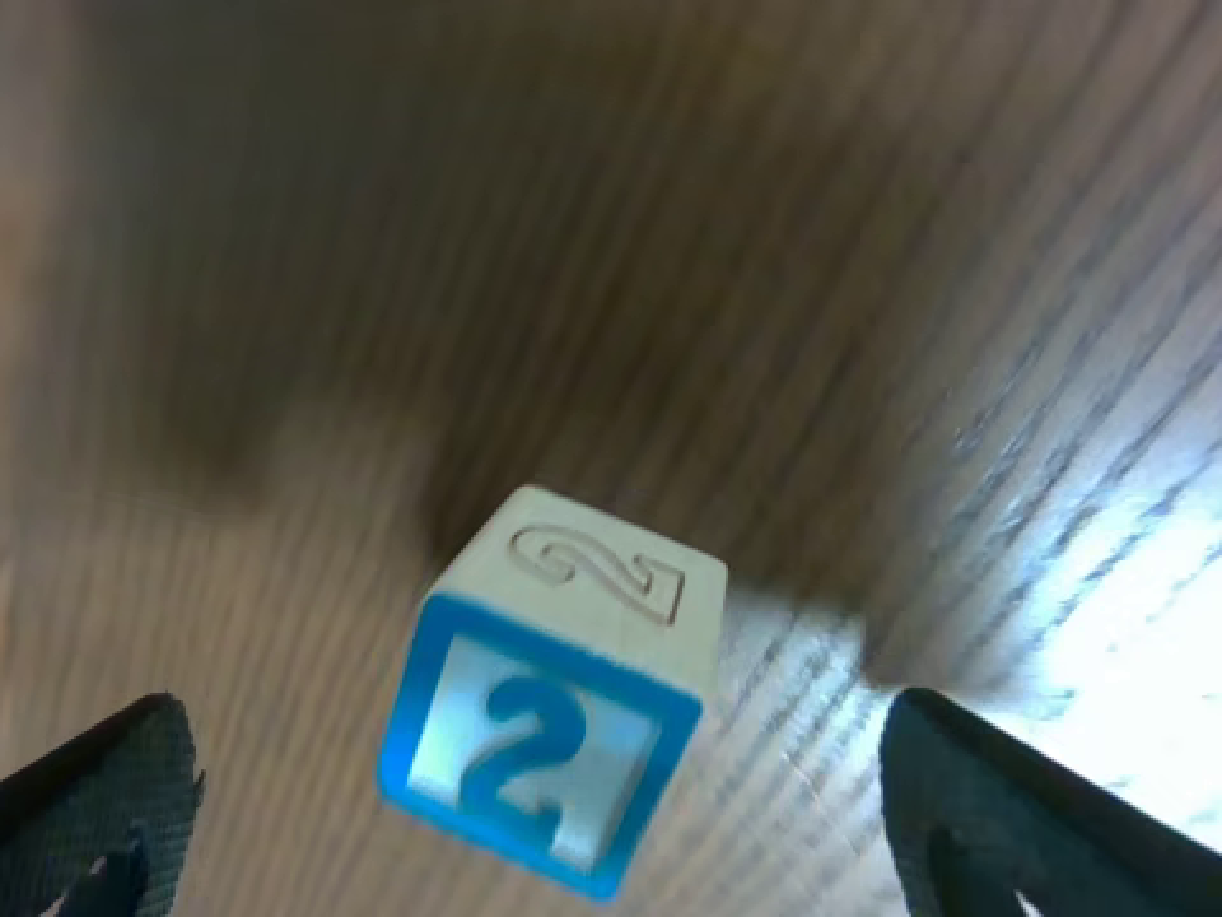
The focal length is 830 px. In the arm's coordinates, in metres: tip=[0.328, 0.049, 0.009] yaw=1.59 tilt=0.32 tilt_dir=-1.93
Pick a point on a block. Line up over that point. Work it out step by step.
Block: pixel (561, 671)
Where the gripper would land: (525, 758)
Error right in the picture ≈ 0.006 m
Error up in the picture ≈ 0.018 m
Picture right, in the arm's axes = (cos(yaw), sin(yaw)) = (cos(1.59), sin(1.59)) = (-0.019, 1.000)
Picture up, in the arm's axes = (-sin(yaw), cos(yaw)) = (-1.000, -0.019)
Move = error right · picture right + error up · picture up = 0.006 · (-0.019, 1.000) + 0.018 · (-1.000, -0.019) = (-0.018, 0.006) m
Goal = tip + move = (0.328, 0.049) + (-0.018, 0.006) = (0.310, 0.055) m
Distance to move = √((-0.018)² + 0.006²) = 0.019 m
Lined up already (within 0.02 m)? 0.019 < 0.02, so yes
